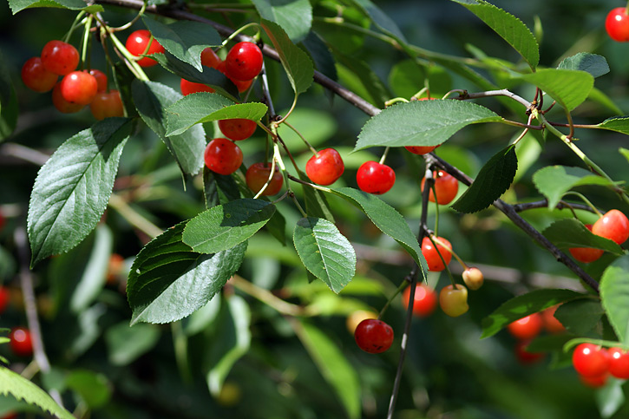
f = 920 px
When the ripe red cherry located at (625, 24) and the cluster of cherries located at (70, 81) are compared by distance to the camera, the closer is the cluster of cherries.
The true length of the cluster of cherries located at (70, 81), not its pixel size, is 4.0 cm.
